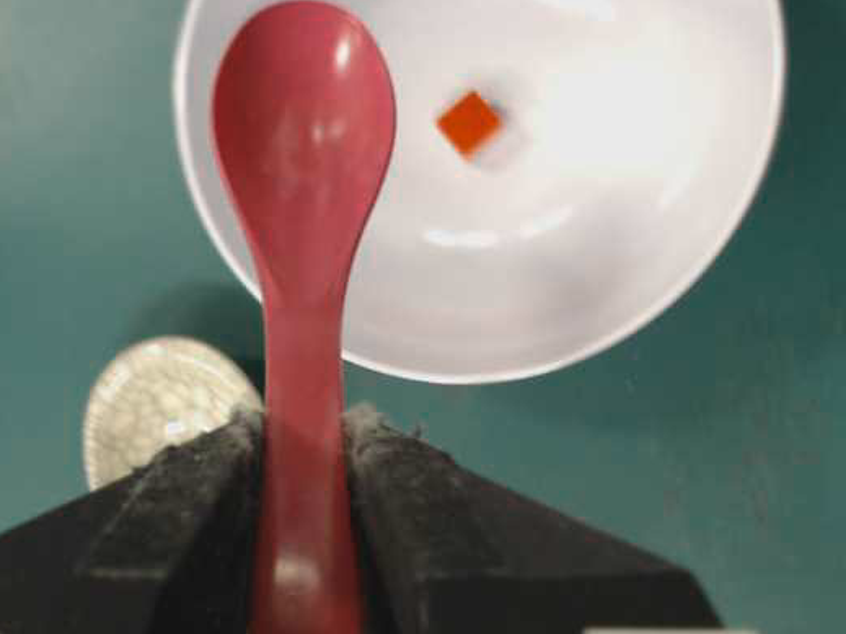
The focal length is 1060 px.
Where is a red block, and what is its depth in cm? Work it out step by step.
Pixel: (470, 119)
Edge pixels: (450, 142), (488, 104)
Size in pixels = √((488 − 450)² + (142 − 104)²) = 54 px
Real size ≈ 1.5 cm
Depth = focal length × real size / size in pixels = 1060 × 1.5 / 54 = 29.4 cm
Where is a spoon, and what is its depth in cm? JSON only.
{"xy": [300, 240], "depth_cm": 16.6}
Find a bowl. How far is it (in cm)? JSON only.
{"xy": [651, 272], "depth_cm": 27.4}
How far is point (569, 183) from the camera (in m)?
0.316
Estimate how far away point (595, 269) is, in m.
0.296
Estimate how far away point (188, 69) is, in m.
0.283
